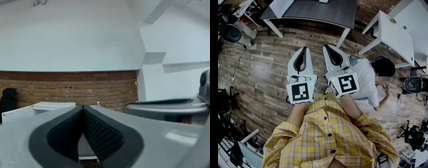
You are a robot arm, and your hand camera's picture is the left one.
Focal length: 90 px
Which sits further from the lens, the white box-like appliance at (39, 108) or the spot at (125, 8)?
spot at (125, 8)

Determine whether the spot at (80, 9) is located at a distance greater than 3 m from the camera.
No.

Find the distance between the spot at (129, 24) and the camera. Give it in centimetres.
148.1

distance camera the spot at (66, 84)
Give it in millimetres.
1339

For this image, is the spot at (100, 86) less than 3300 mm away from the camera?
Yes.

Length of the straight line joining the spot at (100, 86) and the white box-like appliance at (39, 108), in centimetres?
88.5

